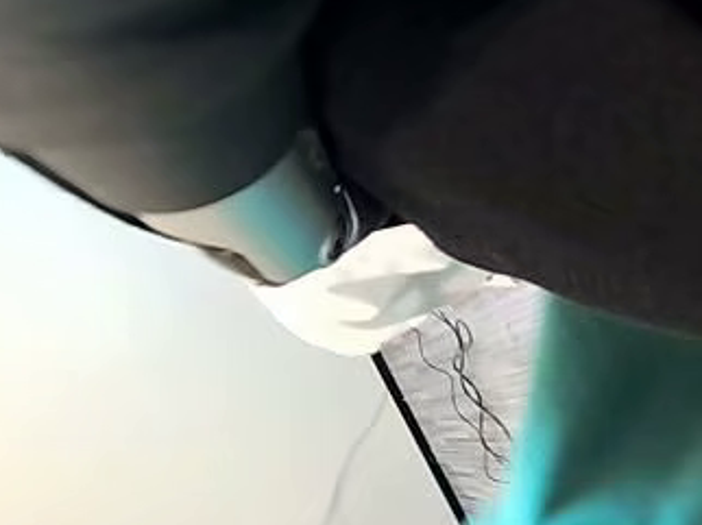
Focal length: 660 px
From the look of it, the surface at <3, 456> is 143.6 cm from the camera.
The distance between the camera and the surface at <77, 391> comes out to 150.2 cm.
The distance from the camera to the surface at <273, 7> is 7.6 cm.
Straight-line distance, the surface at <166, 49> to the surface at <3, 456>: 155.2 cm.
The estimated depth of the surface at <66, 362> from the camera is 148.8 cm.
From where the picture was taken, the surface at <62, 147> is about 8.7 cm away.
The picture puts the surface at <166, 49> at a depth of 7.4 cm.
